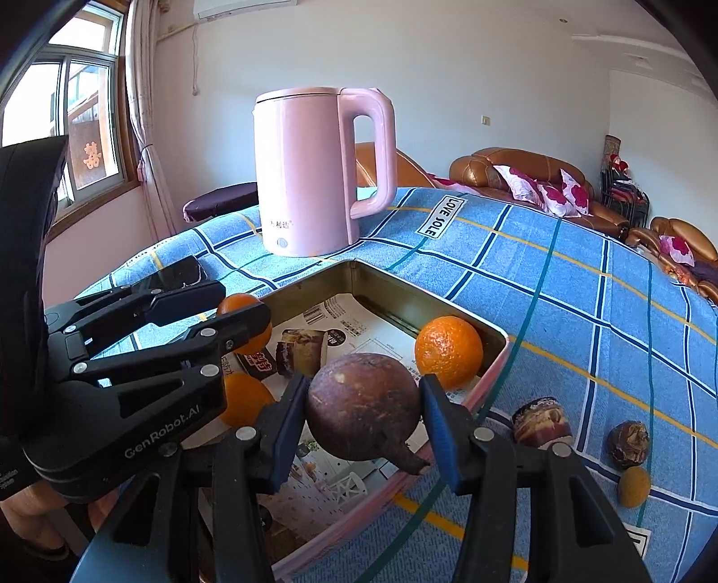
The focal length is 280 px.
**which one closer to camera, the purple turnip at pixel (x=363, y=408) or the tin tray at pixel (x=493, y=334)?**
the purple turnip

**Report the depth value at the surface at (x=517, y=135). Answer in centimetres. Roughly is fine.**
208 centimetres

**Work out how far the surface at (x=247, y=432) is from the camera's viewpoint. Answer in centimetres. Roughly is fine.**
7 centimetres

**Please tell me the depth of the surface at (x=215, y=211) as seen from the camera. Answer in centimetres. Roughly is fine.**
147 centimetres

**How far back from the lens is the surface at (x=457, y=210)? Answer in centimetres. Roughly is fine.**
35 centimetres

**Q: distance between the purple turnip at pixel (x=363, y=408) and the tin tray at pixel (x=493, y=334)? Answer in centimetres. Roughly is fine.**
10 centimetres

